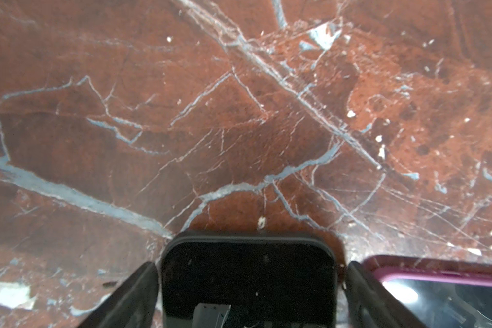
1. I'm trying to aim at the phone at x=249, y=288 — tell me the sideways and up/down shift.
left: 0.1 centimetres, down: 0.4 centimetres
